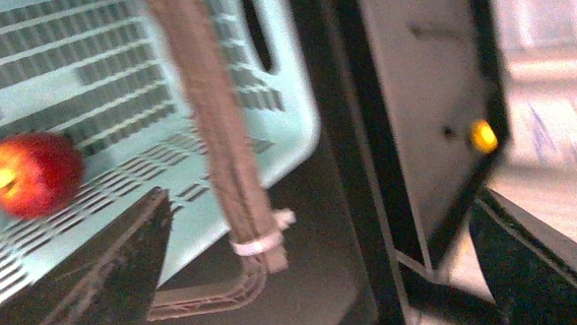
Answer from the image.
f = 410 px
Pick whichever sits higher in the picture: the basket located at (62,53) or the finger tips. The basket located at (62,53).
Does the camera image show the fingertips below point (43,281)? No.
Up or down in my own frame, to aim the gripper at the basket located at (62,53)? Down.
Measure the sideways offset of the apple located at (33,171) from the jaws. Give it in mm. 235 millimeters left.
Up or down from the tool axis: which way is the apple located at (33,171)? Down.
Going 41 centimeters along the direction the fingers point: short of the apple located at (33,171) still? No.
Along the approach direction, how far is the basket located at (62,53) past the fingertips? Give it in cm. ~32.5 centimeters.
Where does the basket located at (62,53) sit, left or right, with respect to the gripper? Left.
